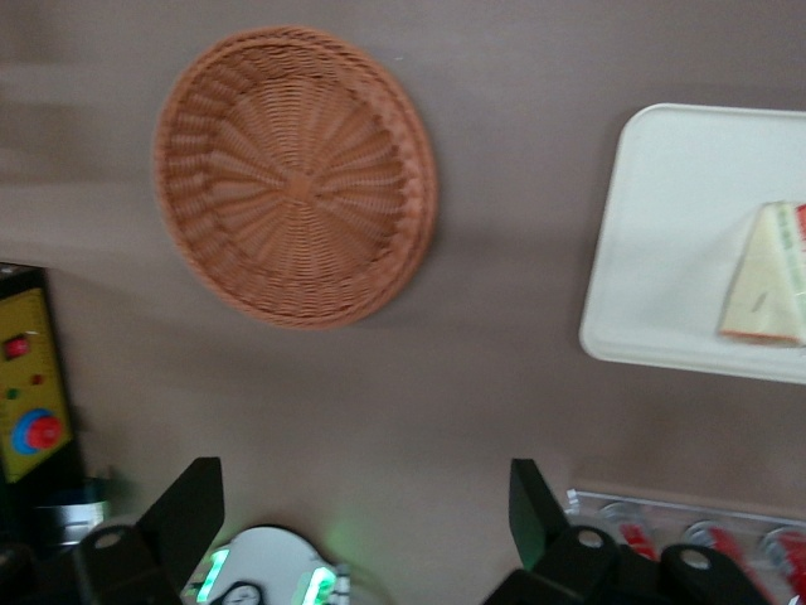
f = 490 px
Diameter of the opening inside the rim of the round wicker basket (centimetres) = 27.3
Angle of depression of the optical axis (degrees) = 69
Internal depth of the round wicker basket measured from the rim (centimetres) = 4.9
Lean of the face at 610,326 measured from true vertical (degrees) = 90
